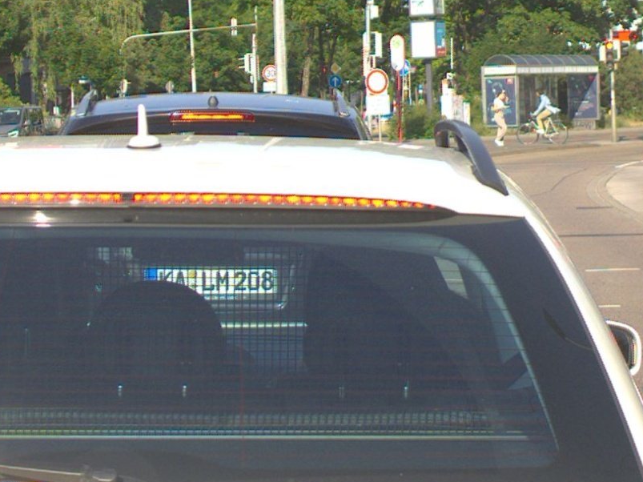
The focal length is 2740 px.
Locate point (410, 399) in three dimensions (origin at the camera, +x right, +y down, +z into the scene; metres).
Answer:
(0.11, 0.20, 3.49)

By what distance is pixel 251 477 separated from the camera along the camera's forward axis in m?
3.57

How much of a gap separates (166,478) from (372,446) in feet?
1.41

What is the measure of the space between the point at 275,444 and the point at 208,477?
0.20 metres

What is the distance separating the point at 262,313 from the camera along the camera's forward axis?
3.47 metres

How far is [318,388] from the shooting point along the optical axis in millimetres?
3563

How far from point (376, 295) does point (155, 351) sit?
33cm

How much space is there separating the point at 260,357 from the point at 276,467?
19 centimetres

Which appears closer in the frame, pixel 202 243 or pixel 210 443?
pixel 210 443

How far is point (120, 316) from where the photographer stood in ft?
11.7

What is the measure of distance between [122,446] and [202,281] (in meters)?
0.23

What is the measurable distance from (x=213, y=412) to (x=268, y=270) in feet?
0.65

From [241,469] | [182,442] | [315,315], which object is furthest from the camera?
[241,469]

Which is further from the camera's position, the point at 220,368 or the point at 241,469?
the point at 241,469

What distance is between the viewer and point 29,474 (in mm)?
3338

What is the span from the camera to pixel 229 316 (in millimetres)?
3617

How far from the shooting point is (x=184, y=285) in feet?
12.1

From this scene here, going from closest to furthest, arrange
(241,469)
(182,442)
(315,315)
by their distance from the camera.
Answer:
(182,442) < (315,315) < (241,469)

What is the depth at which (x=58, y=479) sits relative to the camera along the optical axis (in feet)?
11.0

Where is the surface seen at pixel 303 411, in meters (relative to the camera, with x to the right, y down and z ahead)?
(-0.02, 0.21, 3.46)

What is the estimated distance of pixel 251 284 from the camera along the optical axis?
3.67 metres

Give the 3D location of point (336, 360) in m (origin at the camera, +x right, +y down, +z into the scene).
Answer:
(0.02, 0.15, 3.57)

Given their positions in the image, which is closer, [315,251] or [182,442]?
[182,442]
